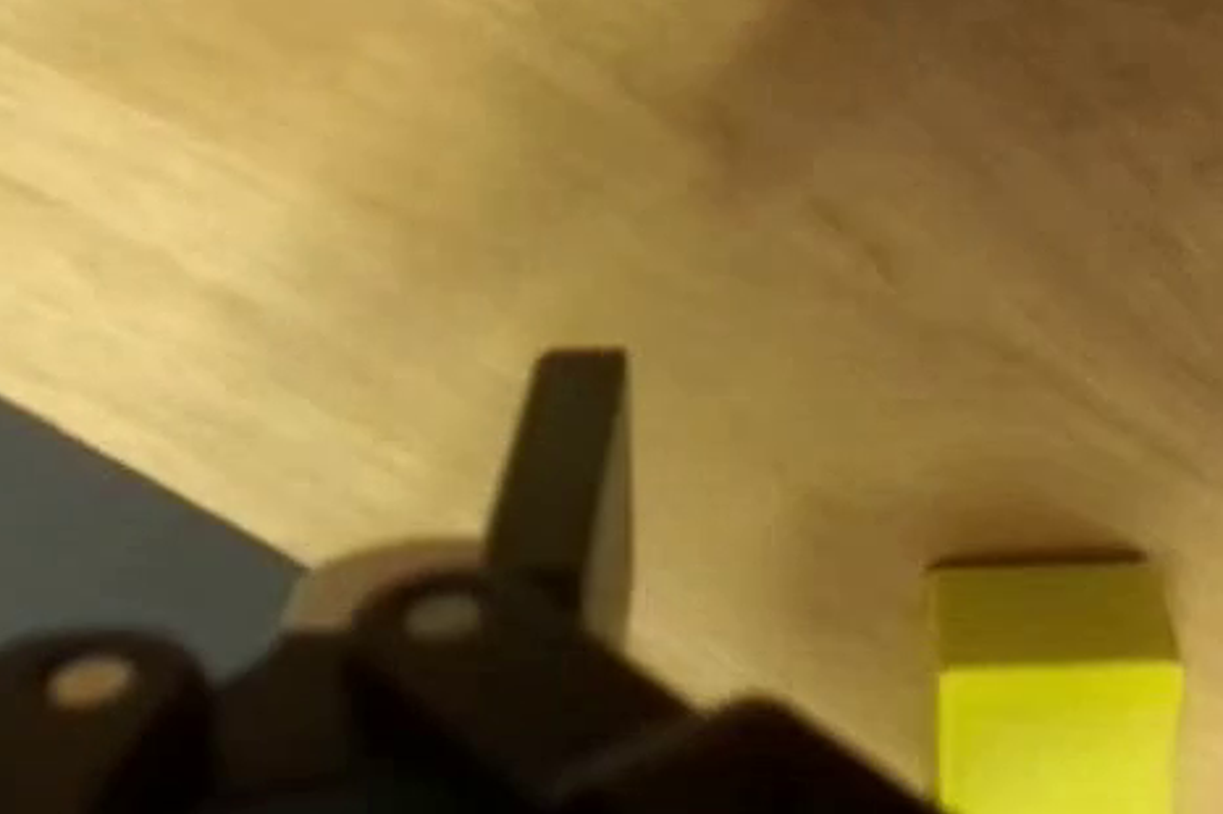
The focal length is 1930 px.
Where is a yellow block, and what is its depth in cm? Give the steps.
Location: (1058, 736)
Edges: (932, 716), (1181, 706)
Span in pixels = √((1181 - 932)² + (716 - 706)²) = 249 px
True span ≈ 2.8 cm
Depth = focal length × true span / span in pixels = 1930 × 2.8 / 249 = 21.7 cm
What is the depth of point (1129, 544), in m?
0.231
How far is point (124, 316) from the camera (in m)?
0.214
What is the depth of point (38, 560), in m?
0.233
